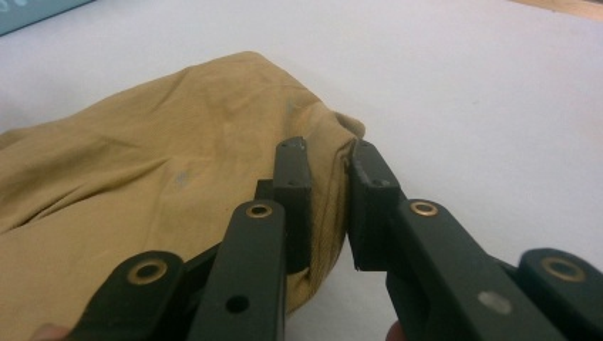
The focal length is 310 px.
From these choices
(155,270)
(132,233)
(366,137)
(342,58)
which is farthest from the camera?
(342,58)

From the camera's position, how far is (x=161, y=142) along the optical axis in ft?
0.58

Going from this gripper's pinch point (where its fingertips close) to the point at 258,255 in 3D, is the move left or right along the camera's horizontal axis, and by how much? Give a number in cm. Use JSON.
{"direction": "left", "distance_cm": 1.7}

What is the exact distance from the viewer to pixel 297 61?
24.8 centimetres

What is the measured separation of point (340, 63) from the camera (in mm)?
245

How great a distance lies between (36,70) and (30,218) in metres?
0.16

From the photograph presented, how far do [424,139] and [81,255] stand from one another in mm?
189

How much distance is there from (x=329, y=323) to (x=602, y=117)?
0.22 metres

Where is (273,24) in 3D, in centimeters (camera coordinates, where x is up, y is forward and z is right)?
(13.7, 28.9, -2.5)

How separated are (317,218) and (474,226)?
10.0 cm

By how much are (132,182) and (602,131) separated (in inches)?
10.94

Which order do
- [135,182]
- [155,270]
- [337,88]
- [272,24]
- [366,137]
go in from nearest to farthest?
[155,270] → [135,182] → [366,137] → [337,88] → [272,24]

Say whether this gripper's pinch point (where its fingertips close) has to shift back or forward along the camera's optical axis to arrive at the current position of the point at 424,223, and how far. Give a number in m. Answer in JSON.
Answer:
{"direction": "back", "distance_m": 0.043}

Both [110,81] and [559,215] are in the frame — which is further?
[110,81]

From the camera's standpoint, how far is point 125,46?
0.886ft

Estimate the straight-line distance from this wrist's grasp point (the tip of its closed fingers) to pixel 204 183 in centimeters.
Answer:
7.0

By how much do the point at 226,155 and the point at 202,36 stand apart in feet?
0.56

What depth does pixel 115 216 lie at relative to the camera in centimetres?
15.1

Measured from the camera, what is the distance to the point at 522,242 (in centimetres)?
14.4

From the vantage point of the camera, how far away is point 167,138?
178mm

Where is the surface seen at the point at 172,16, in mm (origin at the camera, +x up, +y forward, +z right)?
(153, 305, -127)

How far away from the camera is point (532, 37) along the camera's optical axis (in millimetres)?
261

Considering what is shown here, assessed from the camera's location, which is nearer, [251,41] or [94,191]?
[94,191]

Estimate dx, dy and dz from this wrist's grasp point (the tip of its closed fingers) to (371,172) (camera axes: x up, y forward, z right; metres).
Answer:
(0.006, -0.028, 0.010)

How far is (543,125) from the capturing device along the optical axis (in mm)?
193

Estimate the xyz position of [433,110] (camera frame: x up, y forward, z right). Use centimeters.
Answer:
(4.0, 20.6, 8.8)

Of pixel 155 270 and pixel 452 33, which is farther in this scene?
pixel 452 33
